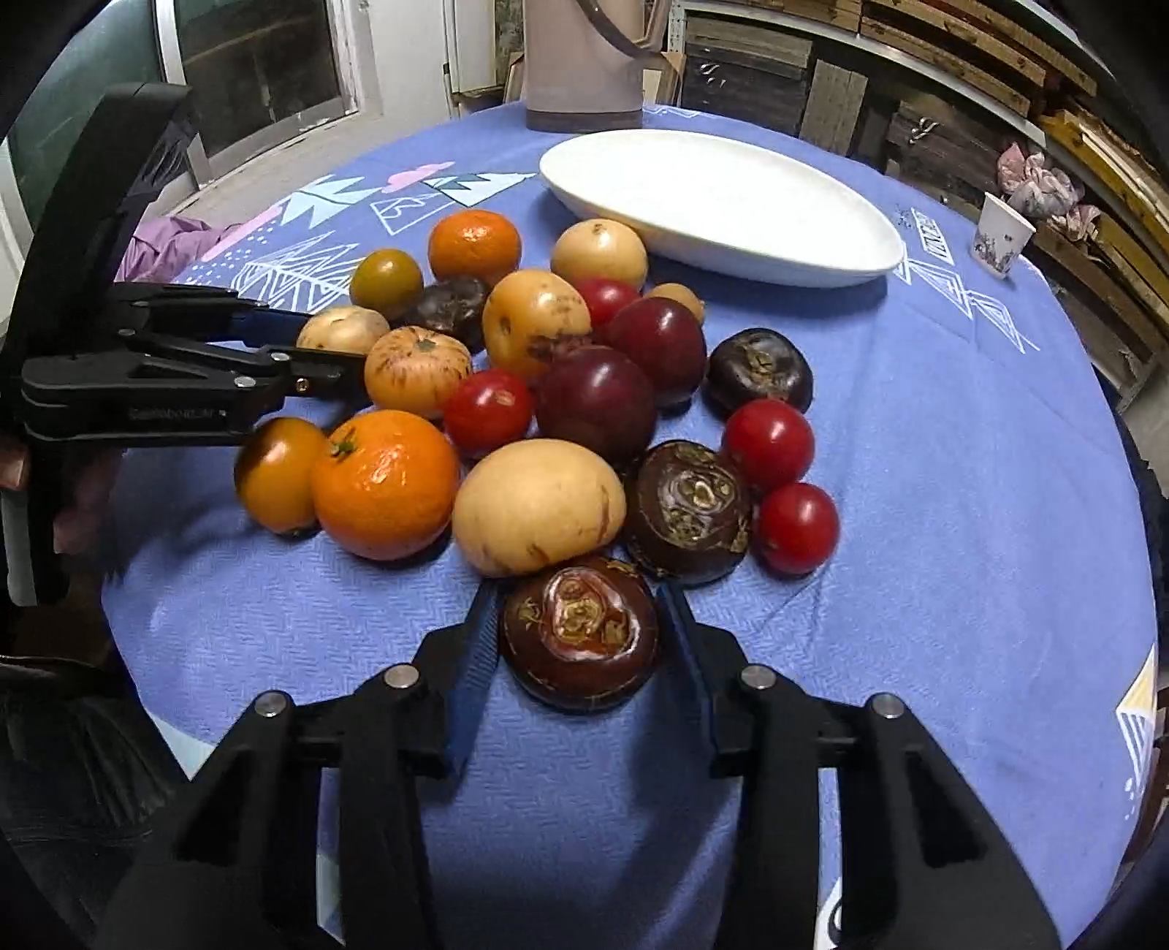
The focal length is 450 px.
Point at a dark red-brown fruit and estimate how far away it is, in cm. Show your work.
Pixel: (655, 331)
Opposite edges: (626, 306), (699, 386)
Apparent size = sqrt((699 - 626)^2 + (386 - 306)^2) = 108 px
True size ≈ 3.8 cm
Distance = focal length * true size / apparent size = 450 * 3.8 / 108 = 15.8 cm
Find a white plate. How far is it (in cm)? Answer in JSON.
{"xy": [712, 202], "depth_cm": 27.6}
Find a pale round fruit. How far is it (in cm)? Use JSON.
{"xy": [594, 248], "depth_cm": 18.2}
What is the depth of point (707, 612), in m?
0.124
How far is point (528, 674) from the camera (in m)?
0.099
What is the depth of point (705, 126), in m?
0.461
